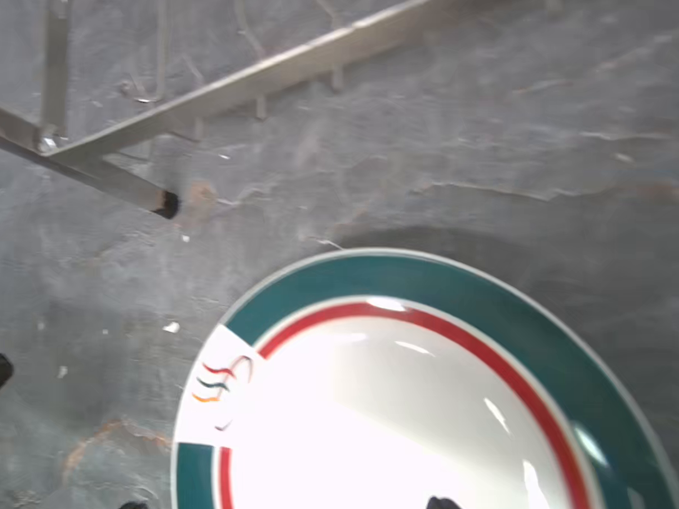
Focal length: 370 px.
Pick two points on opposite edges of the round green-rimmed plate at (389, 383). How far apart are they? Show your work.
True size ≈ 19.9 cm
Edges: (174, 445), (658, 445)
Size in pixels = 658 - 174 = 484 px
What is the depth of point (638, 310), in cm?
13.4
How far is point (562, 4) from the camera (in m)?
0.150
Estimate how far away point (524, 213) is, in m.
0.152
